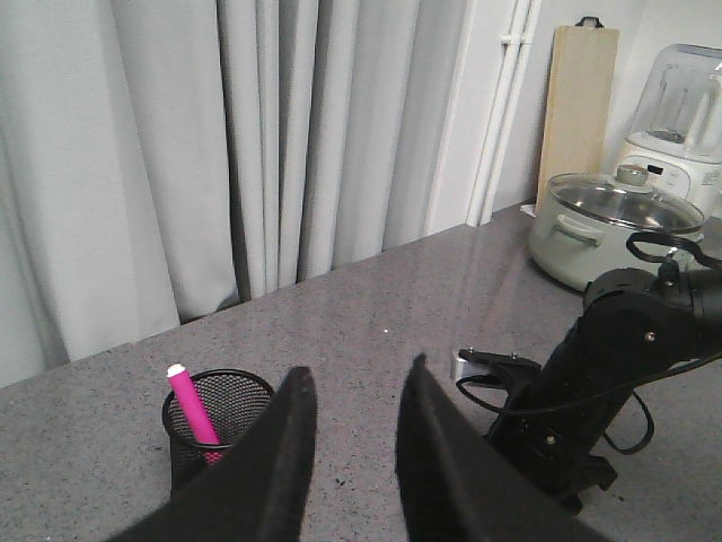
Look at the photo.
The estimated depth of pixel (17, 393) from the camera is 22.1 inches.
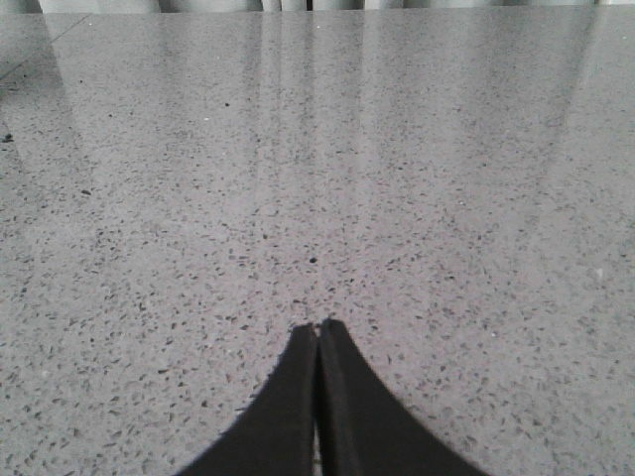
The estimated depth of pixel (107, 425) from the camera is 5.8 inches.
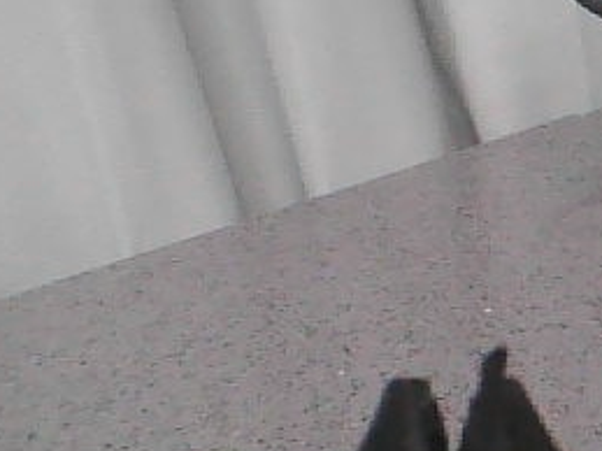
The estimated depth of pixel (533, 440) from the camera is 3.9 inches.
